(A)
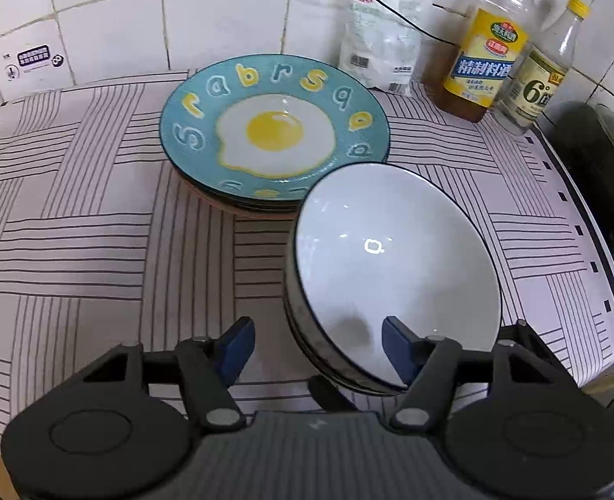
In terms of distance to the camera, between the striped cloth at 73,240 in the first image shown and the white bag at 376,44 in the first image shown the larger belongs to the white bag.
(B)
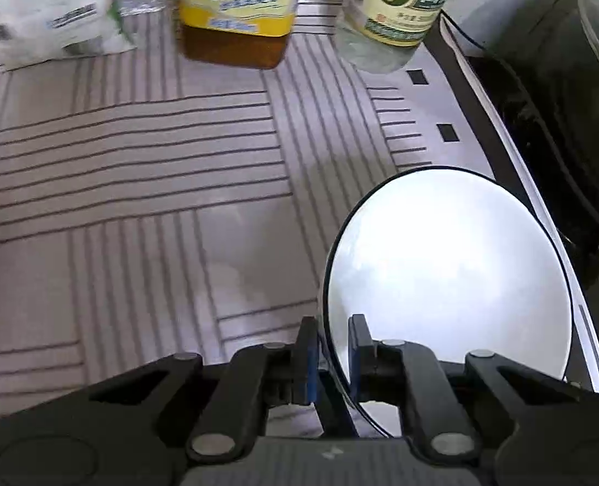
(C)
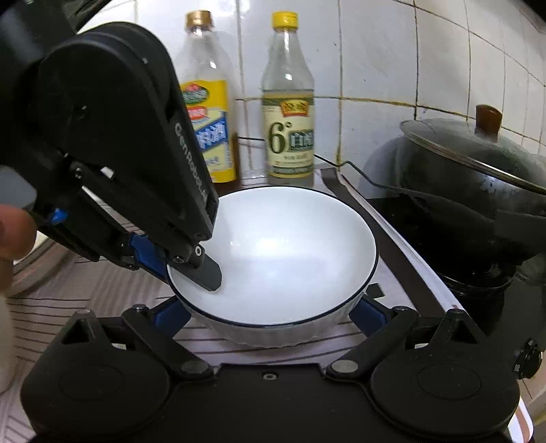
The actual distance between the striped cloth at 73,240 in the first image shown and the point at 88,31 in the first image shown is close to 283 mm.
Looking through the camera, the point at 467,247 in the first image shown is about 163 mm away.
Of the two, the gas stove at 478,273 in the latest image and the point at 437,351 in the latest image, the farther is the gas stove at 478,273 in the latest image.
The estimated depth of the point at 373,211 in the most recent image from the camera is 300 mm.
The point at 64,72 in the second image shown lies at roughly 232 mm from the camera.
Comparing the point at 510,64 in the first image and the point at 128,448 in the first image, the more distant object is the point at 510,64 in the first image.
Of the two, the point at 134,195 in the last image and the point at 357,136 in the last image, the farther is the point at 357,136 in the last image.
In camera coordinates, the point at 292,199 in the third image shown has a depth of 169 mm.
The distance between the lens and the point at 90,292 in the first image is 212 mm.
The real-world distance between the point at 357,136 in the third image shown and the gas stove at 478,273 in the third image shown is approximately 286 mm.
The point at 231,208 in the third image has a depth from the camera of 168 mm.
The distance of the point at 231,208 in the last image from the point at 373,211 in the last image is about 205 mm.
